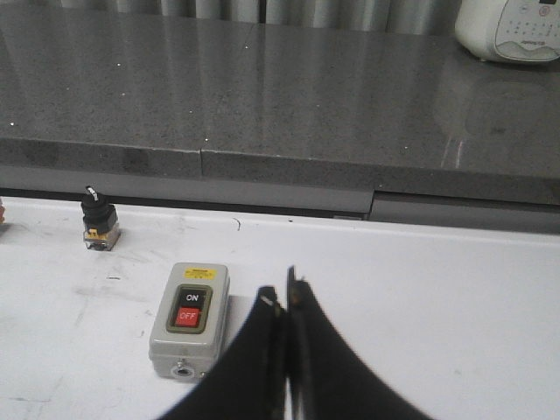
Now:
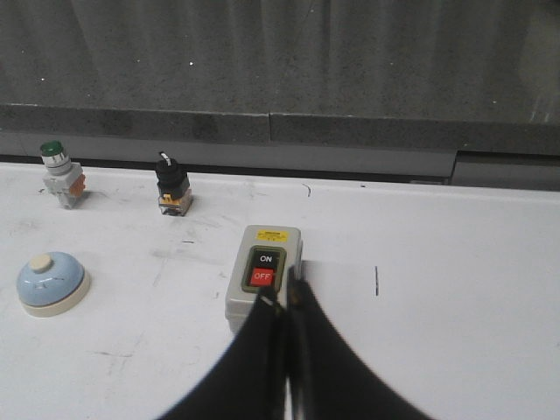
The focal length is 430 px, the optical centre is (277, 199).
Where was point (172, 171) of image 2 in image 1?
[99, 206]
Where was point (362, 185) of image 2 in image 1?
[289, 220]
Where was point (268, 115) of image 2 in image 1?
[199, 152]
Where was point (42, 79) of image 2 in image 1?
out of view
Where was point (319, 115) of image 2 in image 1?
[249, 154]
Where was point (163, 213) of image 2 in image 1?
[88, 247]
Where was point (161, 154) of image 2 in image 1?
[88, 188]
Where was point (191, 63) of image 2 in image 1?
[123, 94]
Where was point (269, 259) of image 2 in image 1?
[196, 298]
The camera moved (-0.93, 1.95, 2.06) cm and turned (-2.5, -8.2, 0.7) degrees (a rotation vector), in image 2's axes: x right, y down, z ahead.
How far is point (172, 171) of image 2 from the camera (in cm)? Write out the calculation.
Match in image 1: (99, 206)
Lens distortion: small
Without the rotation = (99, 206) rotated by (2.5, 8.2, -0.7) degrees = (167, 189)
Shift in y = 189 - 171 = 18 px
Pixels from centre = 189 - 199 = -10 px
Depth = (focal length * move down - pixels from centre * move ahead) / shift = (430 * 1.95 - (-10) * 2.06) / 18 = (838.5 - (-20.6)) / 18 = 859.1 / 18 = 47.7 cm
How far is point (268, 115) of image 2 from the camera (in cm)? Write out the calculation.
Match in image 1: (199, 152)
Lens distortion: small
Without the rotation = (199, 152) rotated by (2.5, 8.2, -0.7) degrees = (260, 134)
Shift in y = 134 - 115 = 19 px
Pixels from centre = 134 - 199 = -65 px
Depth = (focal length * move down - pixels from centre * move ahead) / shift = (430 * 1.95 - (-65) * 2.06) / 19 = (838.5 - (-133.9)) / 19 = 972.4 / 19 = 51.2 cm
